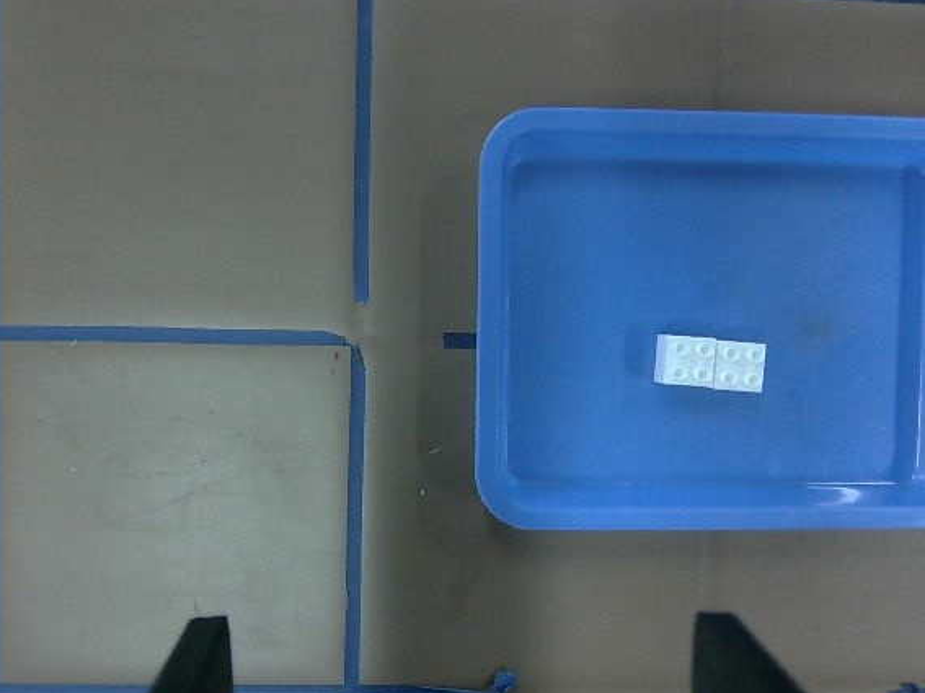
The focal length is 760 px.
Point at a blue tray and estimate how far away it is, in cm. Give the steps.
Position in the image: (633, 225)
Opposite edges: (700, 113), (700, 529)
Size in the image = 529 - 113 = 416 px
True size: about 25.7 cm
Distance from the camera = focal length * true size / size in the image = 760 * 25.7 / 416 = 47.0 cm
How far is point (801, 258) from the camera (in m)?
0.502
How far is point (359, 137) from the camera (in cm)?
48.1
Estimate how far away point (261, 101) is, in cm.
47.7
